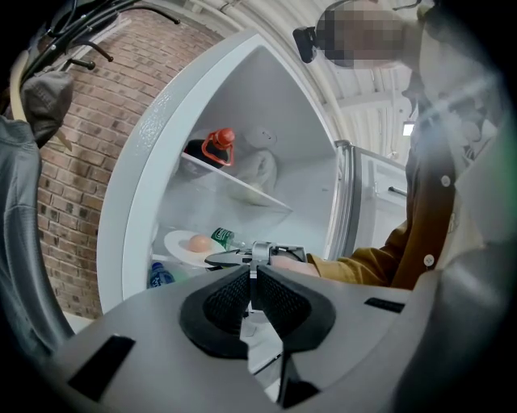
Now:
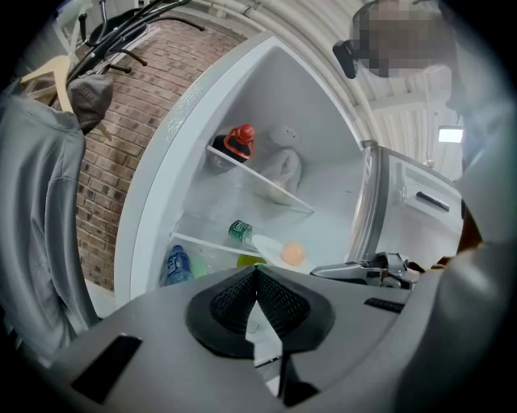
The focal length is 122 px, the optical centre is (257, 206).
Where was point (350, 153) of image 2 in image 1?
[323, 152]
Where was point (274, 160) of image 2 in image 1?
[249, 163]
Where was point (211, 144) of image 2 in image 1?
[184, 150]
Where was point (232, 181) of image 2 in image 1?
[206, 185]
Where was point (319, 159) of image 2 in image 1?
[293, 159]
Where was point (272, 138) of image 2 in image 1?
[247, 140]
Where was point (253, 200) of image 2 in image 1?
[230, 204]
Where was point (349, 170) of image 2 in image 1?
[323, 169]
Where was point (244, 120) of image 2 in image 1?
[219, 123]
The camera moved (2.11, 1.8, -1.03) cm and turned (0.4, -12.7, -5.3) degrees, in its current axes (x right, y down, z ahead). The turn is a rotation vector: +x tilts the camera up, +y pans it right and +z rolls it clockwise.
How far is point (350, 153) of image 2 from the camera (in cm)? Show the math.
Same point in image 1: (323, 152)
Lens distortion: too large to triangulate
Depth by eye ~ 34.2 cm
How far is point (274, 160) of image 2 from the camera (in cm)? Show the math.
Same point in image 1: (249, 163)
Lens distortion: small
Without the rotation = (249, 163) rotated by (-0.4, 12.7, 5.3) degrees = (280, 164)
Disparity in x = 280 - 274 = 6 px, too small to triangulate
Depth by eye ~ 48.3 cm
